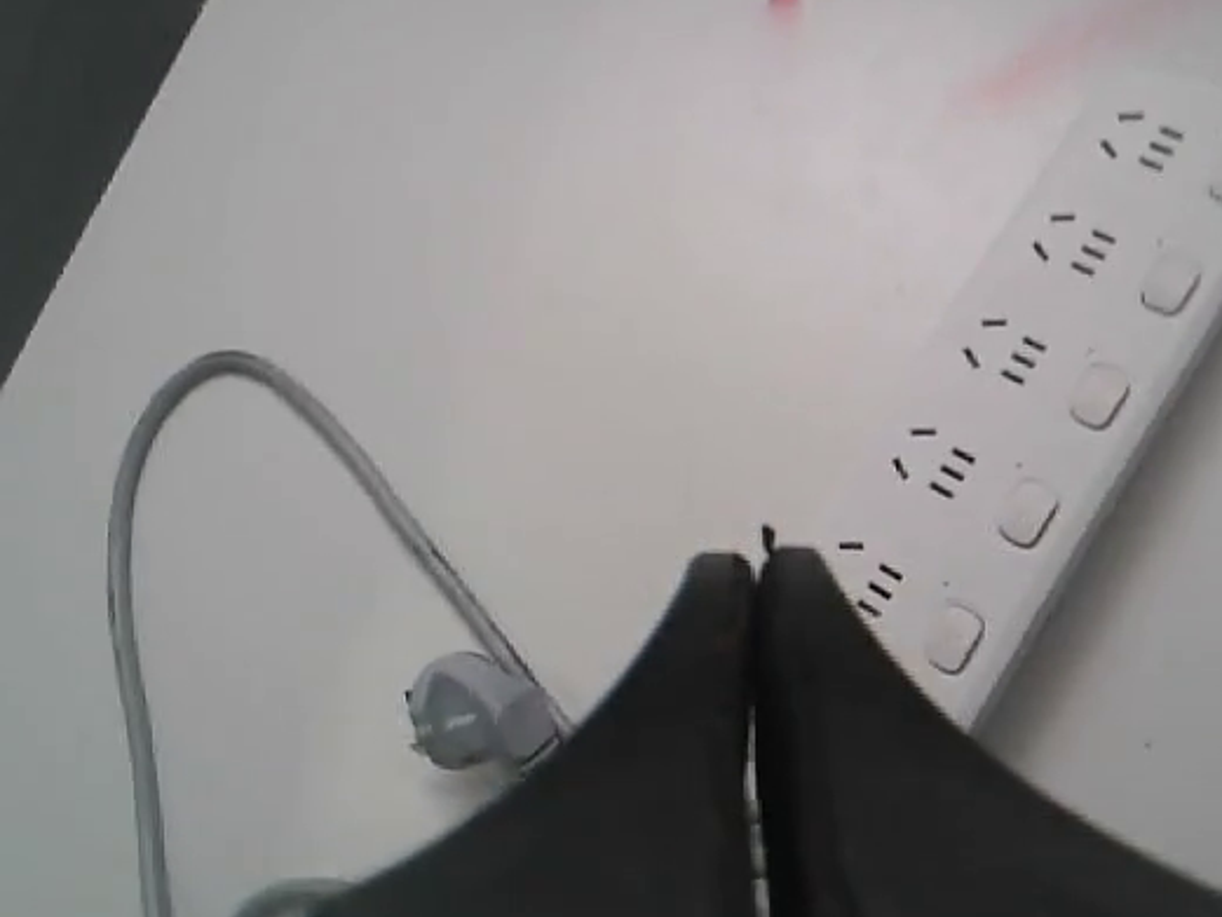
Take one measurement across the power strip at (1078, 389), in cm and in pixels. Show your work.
Actual size ≈ 6.8 cm
Opposite edges: (951, 312), (1149, 433)
Size in pixels = √((1149 - 951)² + (433 - 312)²) = 232 px
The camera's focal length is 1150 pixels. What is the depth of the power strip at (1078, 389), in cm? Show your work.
Distance = focal length · actual size / size in pixels = 1150 · 6.8 / 232 = 33.7 cm
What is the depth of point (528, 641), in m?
0.40
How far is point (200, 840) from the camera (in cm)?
40.4
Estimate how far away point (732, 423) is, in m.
0.40
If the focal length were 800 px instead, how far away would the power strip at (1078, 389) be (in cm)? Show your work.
Distance = focal length · actual size / size in pixels = 800 · 6.8 / 232 = 23.4 cm
